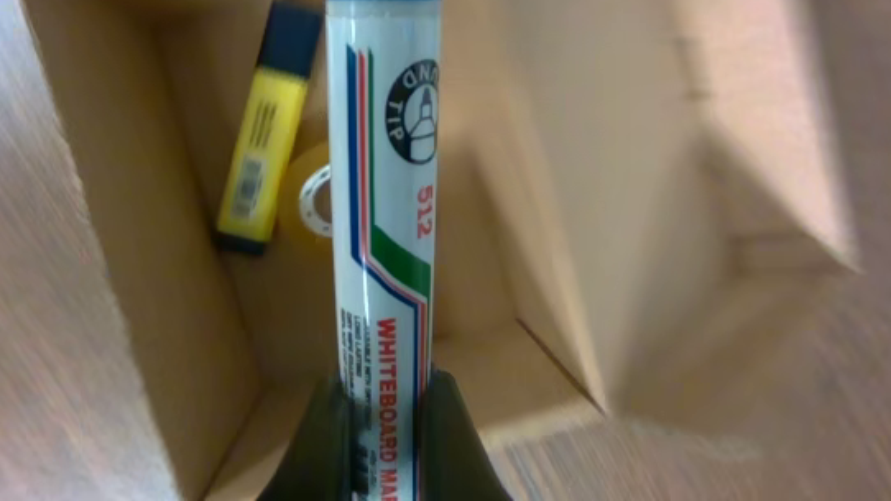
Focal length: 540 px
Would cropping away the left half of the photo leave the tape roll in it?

no

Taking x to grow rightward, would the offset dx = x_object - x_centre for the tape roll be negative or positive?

negative

